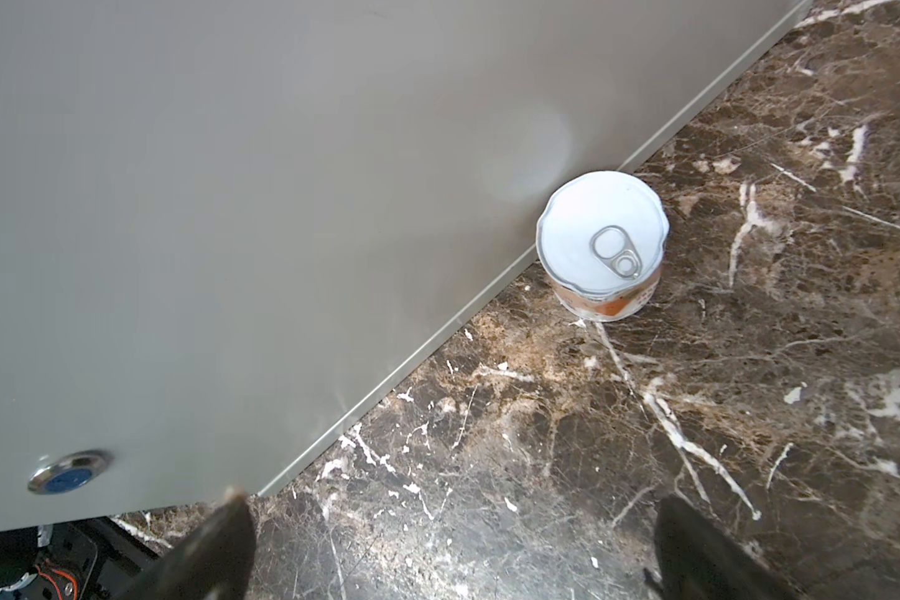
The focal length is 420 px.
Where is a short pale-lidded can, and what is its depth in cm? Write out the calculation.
Position in the image: (604, 224)
Opposite edges: (537, 233), (662, 257)
Apparent size = sqrt((662 - 537)**2 + (257 - 233)**2) = 127 px
Physical size ~ 7.2 cm
Depth = focal length * physical size / apparent size = 420 * 7.2 / 127 = 23.8 cm
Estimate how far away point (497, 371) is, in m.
0.309
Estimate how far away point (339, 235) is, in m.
0.198
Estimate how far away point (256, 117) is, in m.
0.137
